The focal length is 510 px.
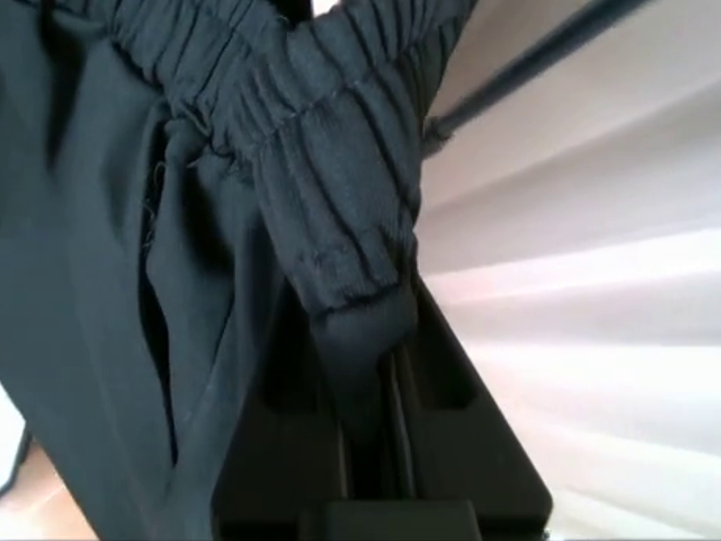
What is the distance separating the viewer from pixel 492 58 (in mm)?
704

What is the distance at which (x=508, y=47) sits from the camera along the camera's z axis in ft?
2.227

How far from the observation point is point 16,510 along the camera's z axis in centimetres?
90.4

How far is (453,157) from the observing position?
0.895m

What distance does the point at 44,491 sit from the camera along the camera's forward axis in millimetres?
939
